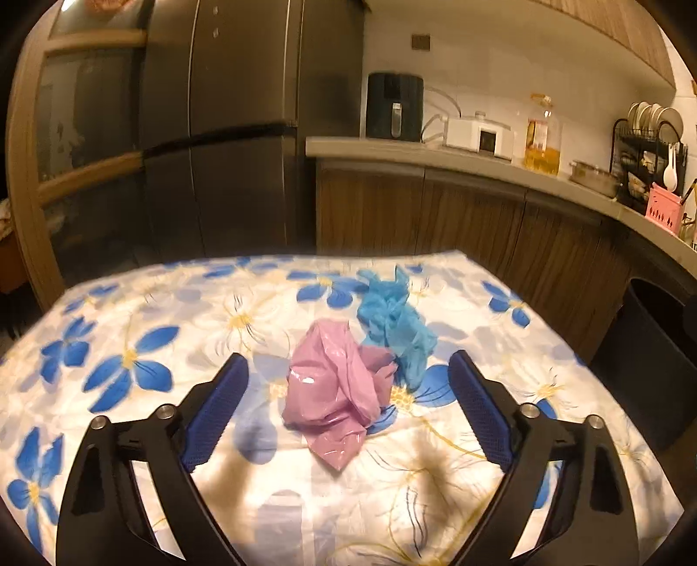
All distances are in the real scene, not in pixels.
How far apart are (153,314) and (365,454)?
23.6cm

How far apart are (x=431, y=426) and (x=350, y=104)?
115.8cm

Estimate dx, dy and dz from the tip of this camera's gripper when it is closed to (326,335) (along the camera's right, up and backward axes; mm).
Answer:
(-12, 5, -29)

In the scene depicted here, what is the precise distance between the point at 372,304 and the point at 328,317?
43 millimetres

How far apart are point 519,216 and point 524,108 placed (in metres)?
0.72

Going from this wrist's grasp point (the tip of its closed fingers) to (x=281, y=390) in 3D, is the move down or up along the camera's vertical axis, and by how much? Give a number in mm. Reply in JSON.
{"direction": "down", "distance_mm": 37}

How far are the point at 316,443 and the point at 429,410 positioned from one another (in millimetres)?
75

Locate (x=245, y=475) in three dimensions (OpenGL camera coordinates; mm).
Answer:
(-55, -104, -112)

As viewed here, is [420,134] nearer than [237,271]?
No

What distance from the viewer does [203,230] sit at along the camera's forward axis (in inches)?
32.04

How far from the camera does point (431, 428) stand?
0.14 metres

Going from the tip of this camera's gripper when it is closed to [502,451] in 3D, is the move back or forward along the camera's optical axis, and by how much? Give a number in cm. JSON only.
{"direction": "back", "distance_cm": 7.4}

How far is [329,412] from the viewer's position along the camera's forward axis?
12.8 cm

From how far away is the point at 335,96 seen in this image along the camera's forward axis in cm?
79.5

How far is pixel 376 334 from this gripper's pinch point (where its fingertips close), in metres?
0.09

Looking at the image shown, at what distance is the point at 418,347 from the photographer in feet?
0.62

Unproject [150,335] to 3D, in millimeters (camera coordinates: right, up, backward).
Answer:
(-180, -47, -196)

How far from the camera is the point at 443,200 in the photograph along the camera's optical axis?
67.7 centimetres

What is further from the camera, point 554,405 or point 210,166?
point 210,166

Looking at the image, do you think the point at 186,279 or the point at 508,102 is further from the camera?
the point at 508,102

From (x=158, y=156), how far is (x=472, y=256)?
1.14m

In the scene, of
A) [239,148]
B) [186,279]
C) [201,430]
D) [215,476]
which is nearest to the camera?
[201,430]

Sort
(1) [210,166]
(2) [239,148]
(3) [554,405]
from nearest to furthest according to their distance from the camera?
1. (3) [554,405]
2. (2) [239,148]
3. (1) [210,166]

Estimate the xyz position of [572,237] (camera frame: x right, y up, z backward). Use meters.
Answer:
(0.667, 0.141, -0.578)

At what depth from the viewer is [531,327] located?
261mm

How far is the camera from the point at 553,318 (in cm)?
71.4

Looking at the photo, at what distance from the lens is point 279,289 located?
286 millimetres
